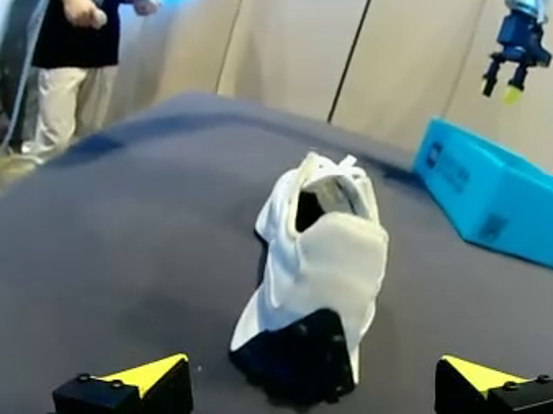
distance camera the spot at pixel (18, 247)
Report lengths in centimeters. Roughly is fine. Around 25cm.
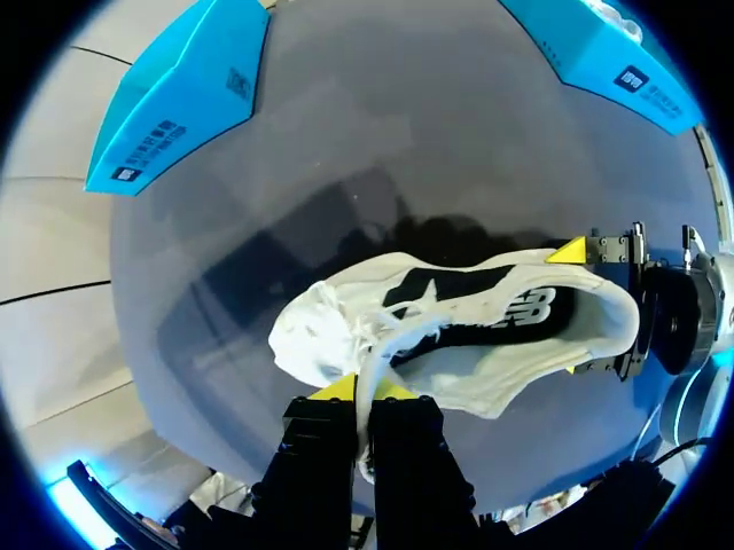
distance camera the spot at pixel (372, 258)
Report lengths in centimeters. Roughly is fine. Around 21cm.
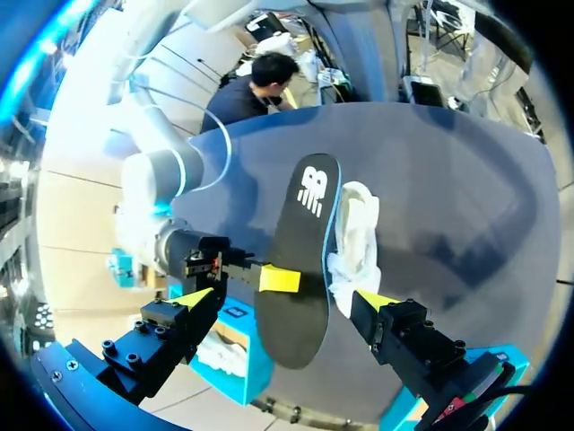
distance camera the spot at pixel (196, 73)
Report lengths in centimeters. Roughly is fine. Around 159cm.
